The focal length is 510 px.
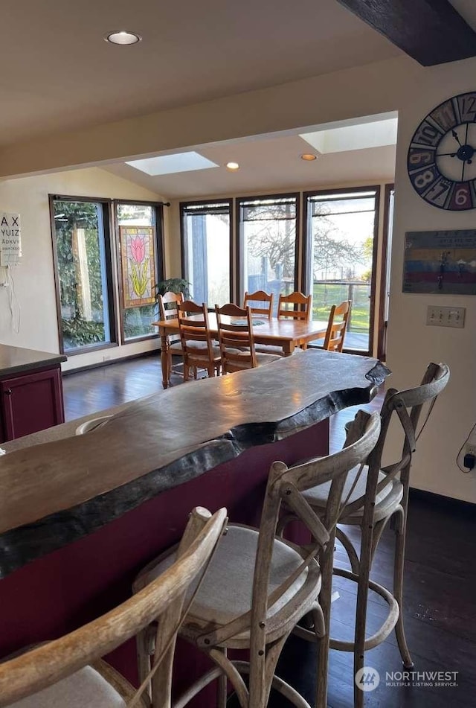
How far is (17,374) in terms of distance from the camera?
2729 millimetres

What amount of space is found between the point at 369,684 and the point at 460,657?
0.38 metres

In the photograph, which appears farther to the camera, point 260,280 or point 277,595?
point 260,280

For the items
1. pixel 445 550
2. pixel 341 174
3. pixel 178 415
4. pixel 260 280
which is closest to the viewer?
pixel 178 415

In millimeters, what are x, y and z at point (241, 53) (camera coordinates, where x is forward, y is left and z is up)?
(2676, -18, 1586)

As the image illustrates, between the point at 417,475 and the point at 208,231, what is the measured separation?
5.01 m

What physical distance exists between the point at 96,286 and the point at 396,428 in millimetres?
4604

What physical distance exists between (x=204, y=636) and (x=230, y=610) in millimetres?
72

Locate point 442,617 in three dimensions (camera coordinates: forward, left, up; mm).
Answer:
(2018, -815, -1048)

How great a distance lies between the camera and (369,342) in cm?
611

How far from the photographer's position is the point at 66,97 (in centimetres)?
343

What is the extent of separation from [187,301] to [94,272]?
77.7 inches

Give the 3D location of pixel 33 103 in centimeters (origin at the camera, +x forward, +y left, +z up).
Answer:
(355, 144, 176)

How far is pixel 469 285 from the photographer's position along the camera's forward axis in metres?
2.66

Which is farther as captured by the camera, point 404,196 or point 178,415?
point 404,196

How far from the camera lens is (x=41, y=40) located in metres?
2.49

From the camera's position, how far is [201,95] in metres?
3.40

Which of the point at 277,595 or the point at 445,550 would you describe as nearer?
the point at 277,595

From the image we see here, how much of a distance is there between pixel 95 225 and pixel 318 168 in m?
2.81

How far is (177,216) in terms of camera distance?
720 centimetres

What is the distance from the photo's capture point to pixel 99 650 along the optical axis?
1.64ft

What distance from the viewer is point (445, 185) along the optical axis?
2672mm

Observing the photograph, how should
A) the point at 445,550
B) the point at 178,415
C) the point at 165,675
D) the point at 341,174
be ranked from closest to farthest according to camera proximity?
the point at 165,675 → the point at 178,415 → the point at 445,550 → the point at 341,174
